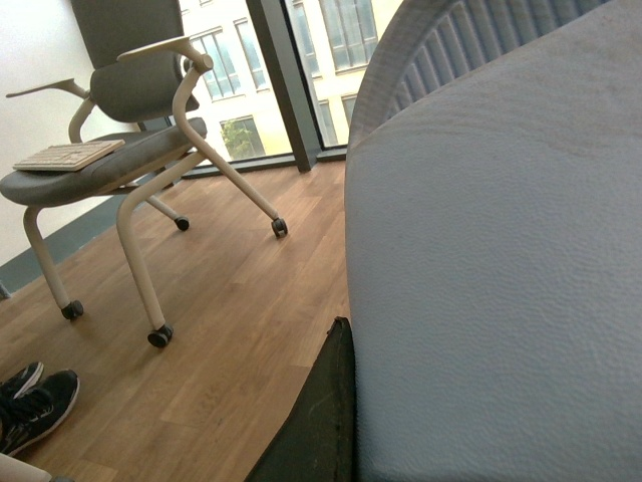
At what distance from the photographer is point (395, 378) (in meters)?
0.070

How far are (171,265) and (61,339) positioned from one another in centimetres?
38.1

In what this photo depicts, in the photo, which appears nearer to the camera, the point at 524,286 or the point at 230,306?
the point at 524,286

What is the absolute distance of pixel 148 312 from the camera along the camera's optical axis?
92.2 cm

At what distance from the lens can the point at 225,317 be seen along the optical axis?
1.005 meters

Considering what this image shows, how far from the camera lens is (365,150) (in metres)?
0.094

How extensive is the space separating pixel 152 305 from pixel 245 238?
497 mm

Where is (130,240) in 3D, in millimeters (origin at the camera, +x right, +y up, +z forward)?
(-424, 14, 891)

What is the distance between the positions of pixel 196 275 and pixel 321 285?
18.14 inches

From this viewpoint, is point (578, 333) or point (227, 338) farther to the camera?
point (227, 338)

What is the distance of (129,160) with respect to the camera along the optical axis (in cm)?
85.8

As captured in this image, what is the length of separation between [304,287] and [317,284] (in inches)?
1.34

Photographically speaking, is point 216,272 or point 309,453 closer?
point 309,453

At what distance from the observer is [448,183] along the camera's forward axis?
7.3 centimetres

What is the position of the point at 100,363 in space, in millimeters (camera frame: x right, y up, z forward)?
(-554, -293, 1001)

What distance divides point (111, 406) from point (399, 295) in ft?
3.179

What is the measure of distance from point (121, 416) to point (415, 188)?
0.935m

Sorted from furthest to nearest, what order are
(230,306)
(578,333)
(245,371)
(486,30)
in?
(230,306), (245,371), (486,30), (578,333)

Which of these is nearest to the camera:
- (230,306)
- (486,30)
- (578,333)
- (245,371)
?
(578,333)

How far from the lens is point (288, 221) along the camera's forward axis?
138.6 cm

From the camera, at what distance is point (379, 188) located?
84 mm

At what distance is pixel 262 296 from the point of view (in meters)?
1.033

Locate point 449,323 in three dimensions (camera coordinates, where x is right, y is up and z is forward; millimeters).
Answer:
(22, -13, 67)
